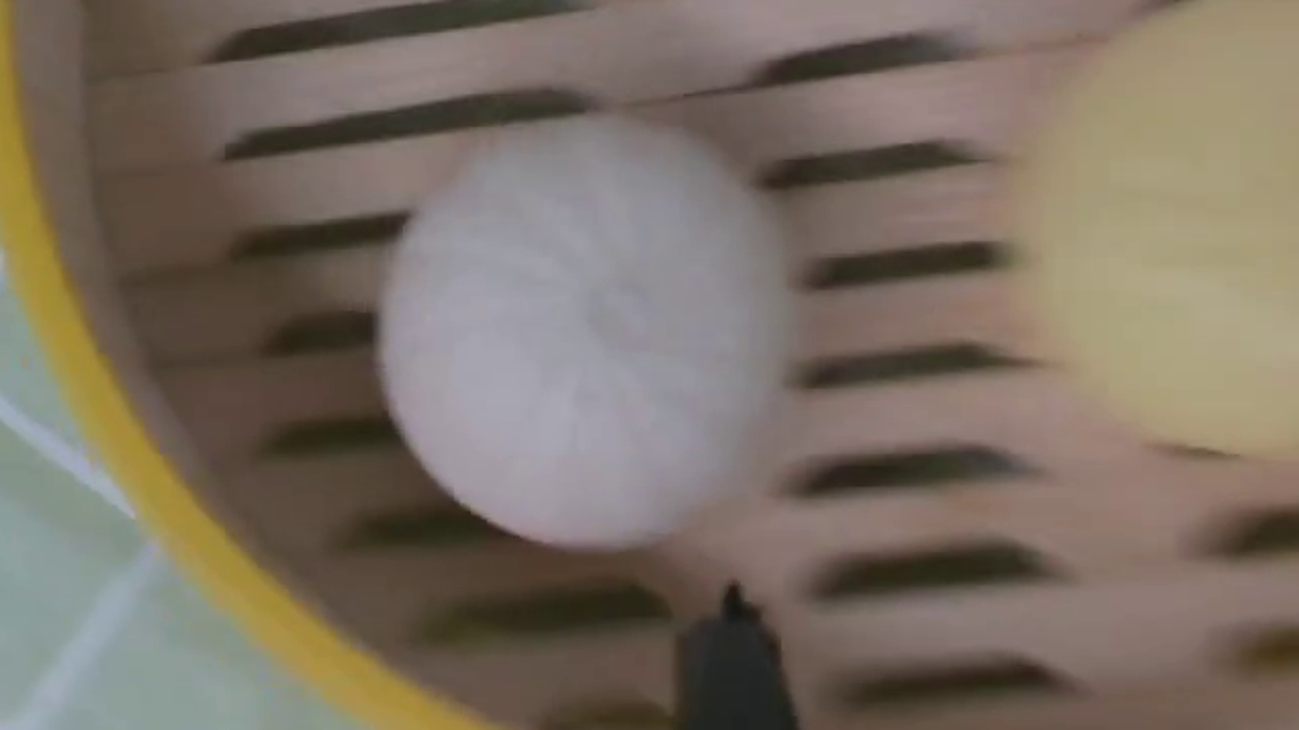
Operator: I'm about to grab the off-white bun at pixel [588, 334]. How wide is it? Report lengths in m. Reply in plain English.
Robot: The off-white bun at pixel [588, 334] measures 0.053 m across.
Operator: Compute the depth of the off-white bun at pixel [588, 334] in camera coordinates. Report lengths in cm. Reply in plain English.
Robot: The off-white bun at pixel [588, 334] sits 22.1 cm from the camera.
